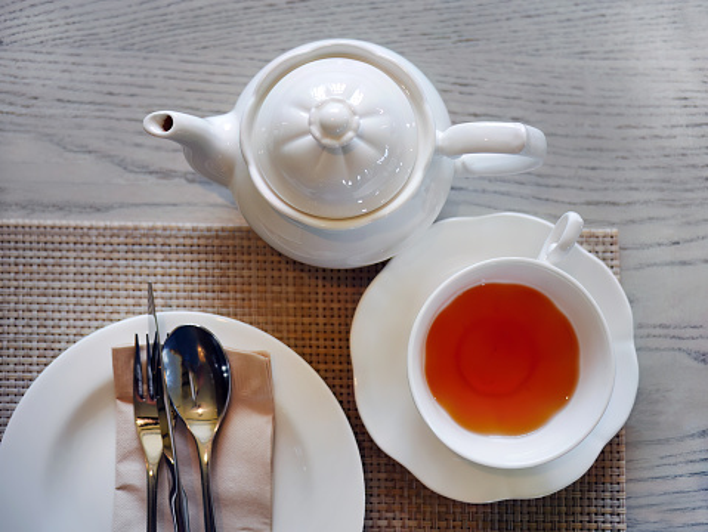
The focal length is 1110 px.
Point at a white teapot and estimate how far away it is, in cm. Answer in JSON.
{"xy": [345, 152], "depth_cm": 52.4}
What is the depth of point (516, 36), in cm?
66.7
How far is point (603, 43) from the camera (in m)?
0.67
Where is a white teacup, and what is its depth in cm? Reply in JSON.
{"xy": [523, 370], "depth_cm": 61.1}
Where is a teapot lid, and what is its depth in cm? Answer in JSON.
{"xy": [333, 138], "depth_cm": 51.5}
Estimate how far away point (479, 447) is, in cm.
58.7
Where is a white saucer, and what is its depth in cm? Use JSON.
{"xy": [392, 343], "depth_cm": 61.3}
